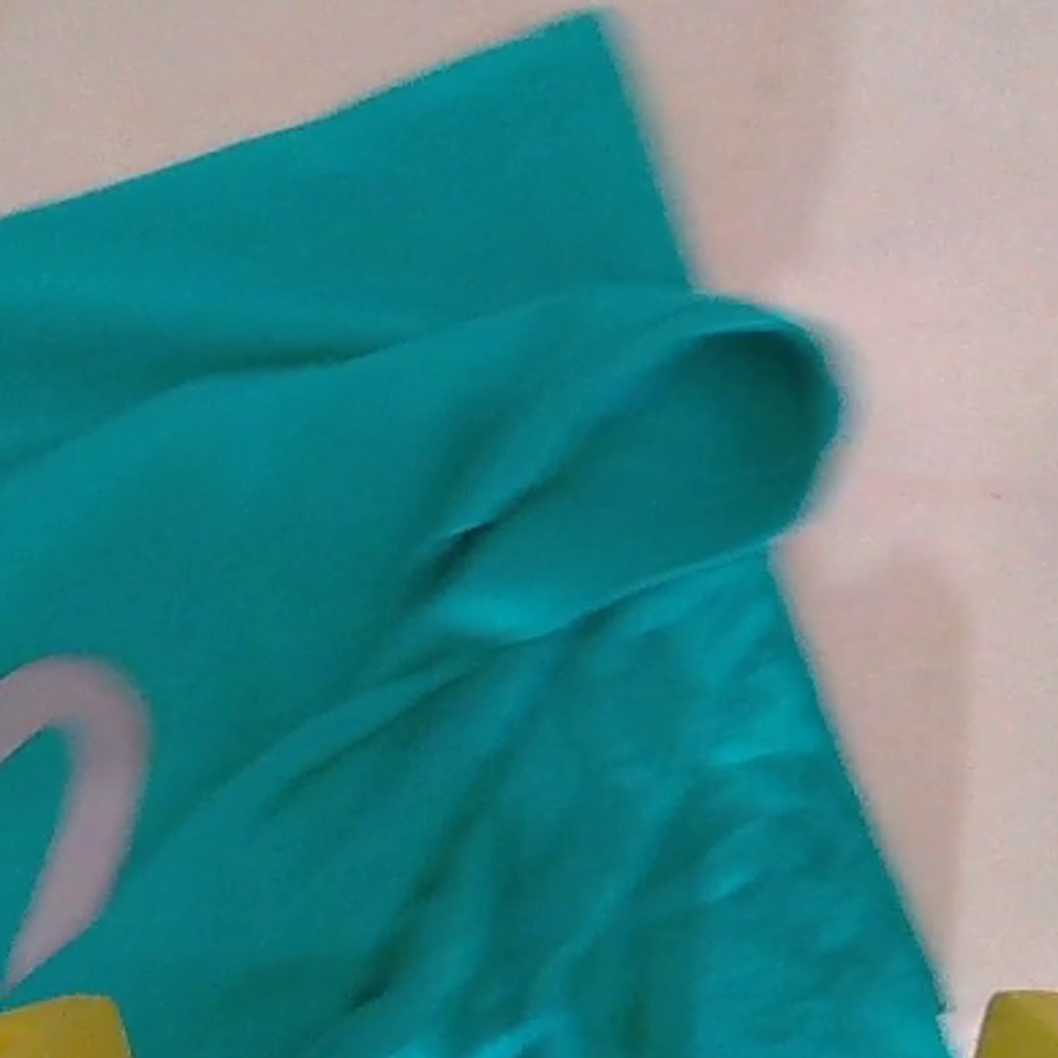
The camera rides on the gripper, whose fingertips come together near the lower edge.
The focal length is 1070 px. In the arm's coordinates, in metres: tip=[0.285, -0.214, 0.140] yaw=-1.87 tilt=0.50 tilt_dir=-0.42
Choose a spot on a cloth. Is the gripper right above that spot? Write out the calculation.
Cloth: pixel (480, 817)
Spot straight below the gripper: (514, 866)
Gap right in the image ~ -0.007 m
Gap up in the image ~ 0.009 m
Image right, in the arm's axes = (cos(yaw), sin(yaw)) = (cos(-1.87), sin(-1.87)) = (-0.295, -0.956)
Image up, in the arm's axes = (-sin(yaw), cos(yaw)) = (0.956, -0.295)
Move = gap right * image right + gap up * image up = -0.007 * (-0.295, -0.956) + 0.009 * (0.956, -0.295) = (0.011, 0.004) m
New position = tip + move = (0.285, -0.214) + (0.011, 0.004) = (0.296, -0.210) m
Distance to move = sqrt(0.011**2 + 0.004**2) = 0.012 m
Lined up (within 0.02 m)? 0.012 < 0.02, so yes
